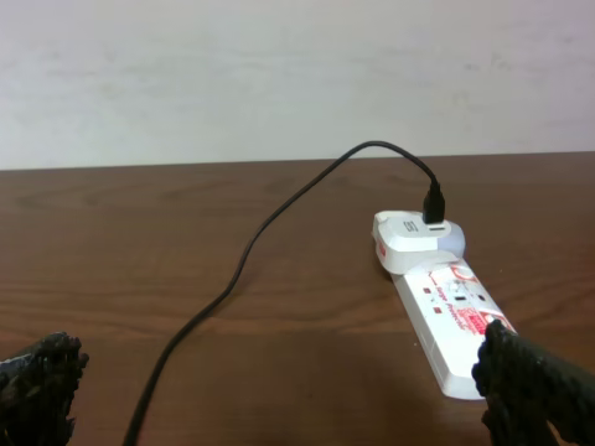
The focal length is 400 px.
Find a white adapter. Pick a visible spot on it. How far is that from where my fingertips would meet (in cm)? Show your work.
Where the fingertips would meet: pixel (267, 368), depth: about 9.5 cm
White adapter: pixel (450, 305), depth: about 30.4 cm
Forward = object depth - fingertip depth = 30.4 - 9.5 = 20.9 cm
Right of the fingertips: about 13.8 cm
Down from the fingertips: about 2.9 cm
Straight-line distance = sqrt(forward^2 + right^2 + down^2) = sqrt(20.9^2 + 13.8^2 + 2.9^2) = 25.2 cm
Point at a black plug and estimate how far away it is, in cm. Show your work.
Position in the image: (434, 209)
Opposite edges: (433, 182), (433, 223)
Size in pixels = 223 - 182 = 41 px
Physical size: about 3.5 cm
Distance from the camera = focal length * physical size / size in pixels = 400 * 3.5 / 41 = 34.1 cm
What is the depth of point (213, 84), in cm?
56.6
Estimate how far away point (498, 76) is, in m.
0.565
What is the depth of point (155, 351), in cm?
31.2
